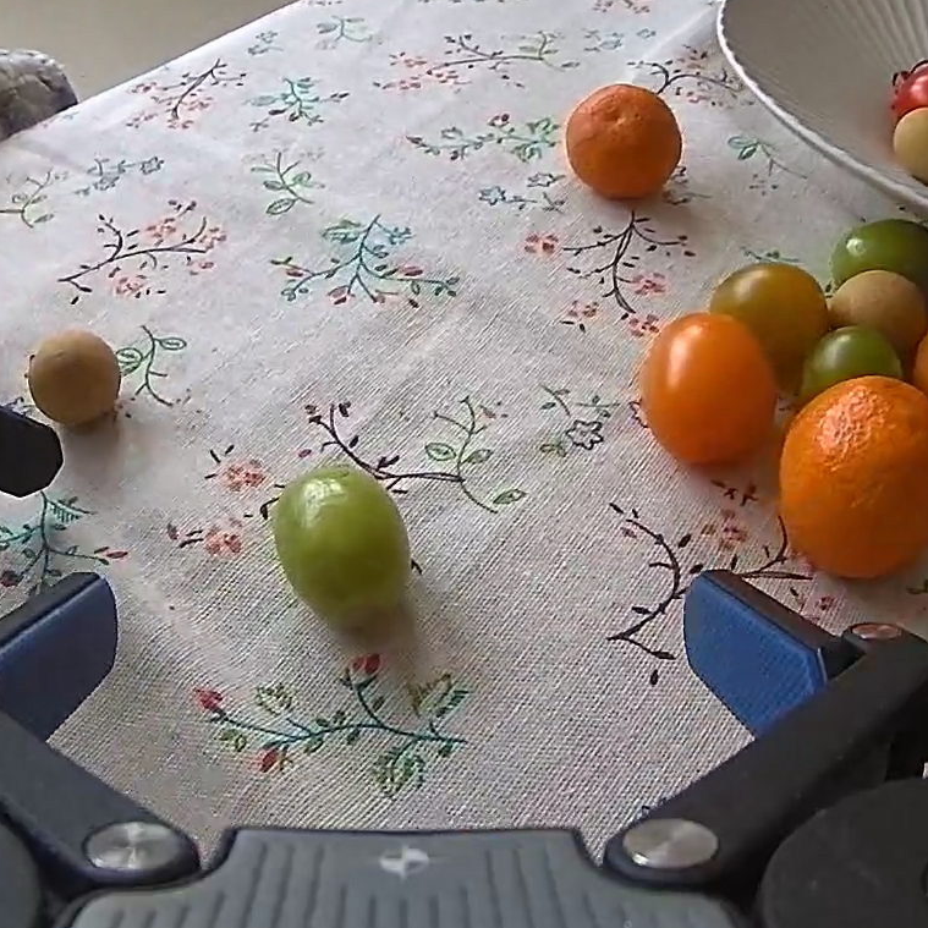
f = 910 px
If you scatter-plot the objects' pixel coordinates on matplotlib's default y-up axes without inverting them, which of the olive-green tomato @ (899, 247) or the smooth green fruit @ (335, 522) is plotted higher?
The smooth green fruit.
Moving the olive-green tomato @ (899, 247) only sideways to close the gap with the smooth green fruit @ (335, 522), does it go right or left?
Left.
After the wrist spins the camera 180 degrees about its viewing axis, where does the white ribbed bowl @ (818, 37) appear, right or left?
Left.
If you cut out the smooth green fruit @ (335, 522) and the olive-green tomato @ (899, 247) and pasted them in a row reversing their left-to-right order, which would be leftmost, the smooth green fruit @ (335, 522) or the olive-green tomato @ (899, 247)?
The olive-green tomato.
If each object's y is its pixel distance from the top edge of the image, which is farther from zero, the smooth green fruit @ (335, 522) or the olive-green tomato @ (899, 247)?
The smooth green fruit.
